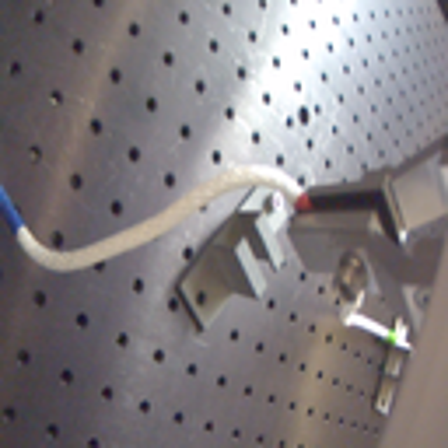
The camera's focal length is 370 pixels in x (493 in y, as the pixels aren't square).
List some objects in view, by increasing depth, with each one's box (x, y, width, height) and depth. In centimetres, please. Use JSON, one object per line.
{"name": "gray metal bracket", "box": [178, 189, 109, 140], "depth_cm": 22.0}
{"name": "white cable", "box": [343, 312, 70, 38], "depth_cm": 32.0}
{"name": "gray metal bracket", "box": [374, 318, 36, 98], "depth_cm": 36.7}

